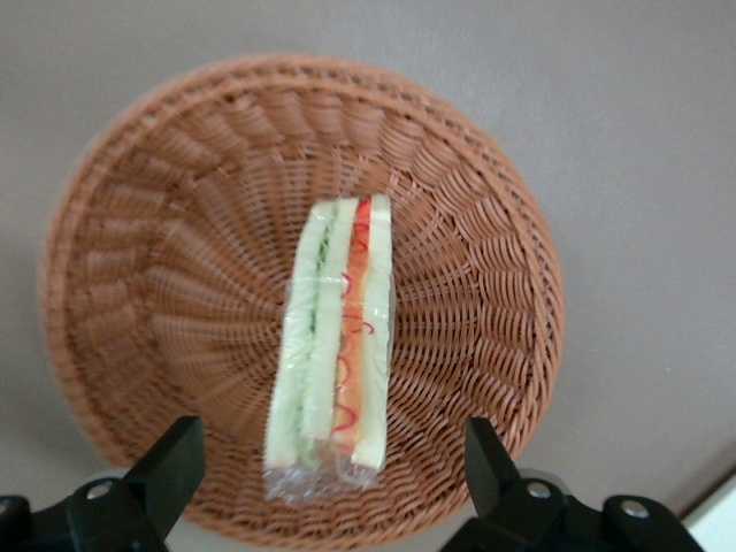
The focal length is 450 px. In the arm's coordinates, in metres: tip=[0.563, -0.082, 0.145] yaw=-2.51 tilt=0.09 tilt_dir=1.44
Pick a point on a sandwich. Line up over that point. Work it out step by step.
Sandwich: pixel (336, 351)
Spot straight below the gripper: (345, 393)
Offset right in the picture ≈ -0.006 m
Offset up in the picture ≈ 0.013 m
Picture right, in the arm's axes = (cos(yaw), sin(yaw)) = (cos(-2.51), sin(-2.51)) = (-0.807, -0.590)
Picture up, in the arm's axes = (-sin(yaw), cos(yaw)) = (0.590, -0.807)
Move = offset right * picture right + offset up * picture up = -0.006 * (-0.807, -0.590) + 0.013 * (0.590, -0.807) = (0.013, -0.007) m
New position = tip + move = (0.563, -0.082) + (0.013, -0.007) = (0.576, -0.089) m
Distance to move = sqrt(0.013^2 + (-0.007)^2) = 0.015 m
Lined up before moving (within 0.02 m)? 0.015 < 0.02, so yes
